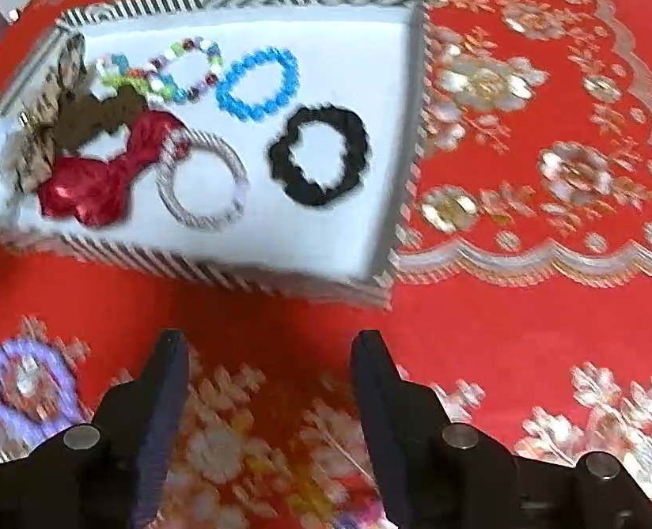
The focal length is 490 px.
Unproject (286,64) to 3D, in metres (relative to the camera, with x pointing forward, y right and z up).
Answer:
(0.315, -0.025, 0.137)

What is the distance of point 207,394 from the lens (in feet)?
0.752

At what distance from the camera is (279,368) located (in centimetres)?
23.1

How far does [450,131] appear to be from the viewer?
0.281 m

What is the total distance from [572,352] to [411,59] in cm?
21.2

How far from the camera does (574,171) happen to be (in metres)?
0.257

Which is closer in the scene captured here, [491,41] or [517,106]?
[517,106]

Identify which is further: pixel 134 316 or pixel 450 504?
pixel 134 316

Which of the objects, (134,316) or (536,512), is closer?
(536,512)

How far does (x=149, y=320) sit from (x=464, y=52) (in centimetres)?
27.1

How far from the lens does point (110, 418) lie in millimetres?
85

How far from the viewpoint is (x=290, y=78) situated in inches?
12.20

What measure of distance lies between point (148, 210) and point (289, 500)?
18.5cm

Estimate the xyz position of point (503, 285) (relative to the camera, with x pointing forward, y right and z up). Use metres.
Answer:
(0.234, 0.089, -0.012)

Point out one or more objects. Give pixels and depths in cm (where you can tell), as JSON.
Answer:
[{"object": "purple bead bracelet", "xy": [28, 383]}, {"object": "red bow", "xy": [99, 178], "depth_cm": 27.3}, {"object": "pale striped ring", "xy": [202, 186]}, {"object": "black scrunchie", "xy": [320, 156], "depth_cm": 28.2}, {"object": "blue bead bracelet", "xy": [257, 85]}]

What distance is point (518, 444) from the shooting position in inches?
7.86

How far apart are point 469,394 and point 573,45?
0.263 m

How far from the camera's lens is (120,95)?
314 millimetres
